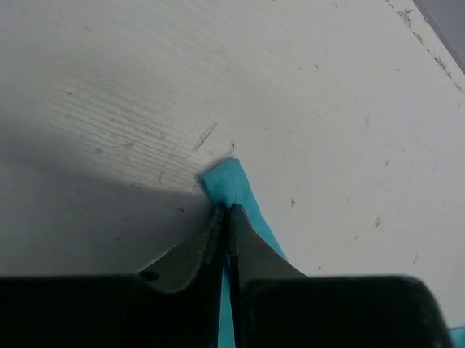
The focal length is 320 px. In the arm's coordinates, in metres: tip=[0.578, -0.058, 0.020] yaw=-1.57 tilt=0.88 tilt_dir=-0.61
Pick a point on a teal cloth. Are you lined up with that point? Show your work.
Teal cloth: pixel (225, 183)
Where the gripper would land, going straight down: (224, 206)
Offset right in the picture ≈ 0.000 m
Offset up in the picture ≈ 0.011 m
Picture right, in the arm's axes = (cos(yaw), sin(yaw)) = (cos(-1.57), sin(-1.57)) = (0.001, -1.000)
Picture up, in the arm's axes = (-sin(yaw), cos(yaw)) = (1.000, 0.001)
Move = offset right × picture right + offset up × picture up = 0.000 × (0.001, -1.000) + 0.011 × (1.000, 0.001) = (0.011, 0.000) m
Target = tip + move = (0.578, -0.058) + (0.011, 0.000) = (0.589, -0.058) m
Length of the move = √(0.011² + 0.000²) = 0.011 m
Lined up (within 0.02 m)? 0.011 < 0.02, so yes
